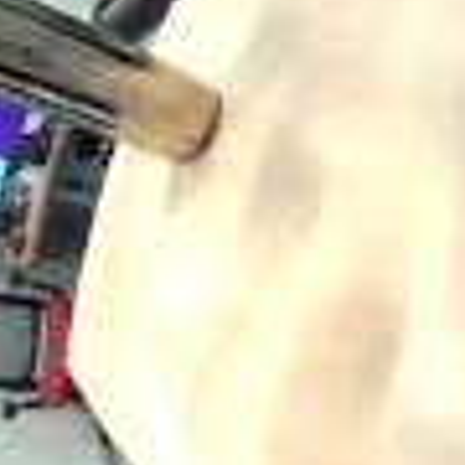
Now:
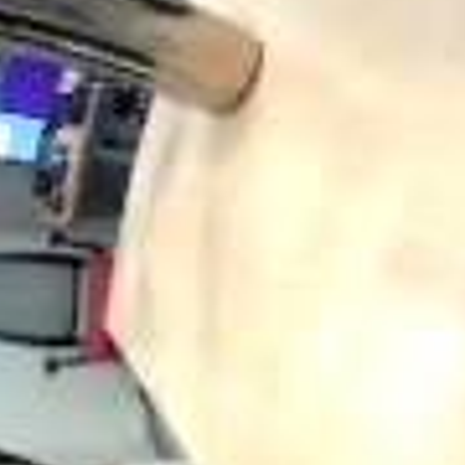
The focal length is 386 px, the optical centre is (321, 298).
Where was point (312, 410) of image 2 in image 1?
[274, 454]
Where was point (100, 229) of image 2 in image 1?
[60, 271]
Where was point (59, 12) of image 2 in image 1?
[24, 58]
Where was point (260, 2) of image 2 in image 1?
[221, 54]
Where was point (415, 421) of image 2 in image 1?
[376, 462]
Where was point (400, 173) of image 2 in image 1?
[356, 221]
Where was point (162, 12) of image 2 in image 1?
[124, 63]
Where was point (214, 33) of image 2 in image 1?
[174, 84]
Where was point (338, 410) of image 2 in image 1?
[300, 454]
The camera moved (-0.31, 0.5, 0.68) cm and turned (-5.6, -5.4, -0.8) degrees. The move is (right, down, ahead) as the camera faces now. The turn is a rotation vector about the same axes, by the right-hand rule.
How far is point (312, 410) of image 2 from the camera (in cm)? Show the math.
In image 1: (274, 454)
Lens distortion: too large to triangulate
Estimated depth ≈ 28.0 cm
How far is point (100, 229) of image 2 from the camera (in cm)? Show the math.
In image 1: (60, 271)
Lens distortion: too large to triangulate
Estimated depth ≈ 249.3 cm
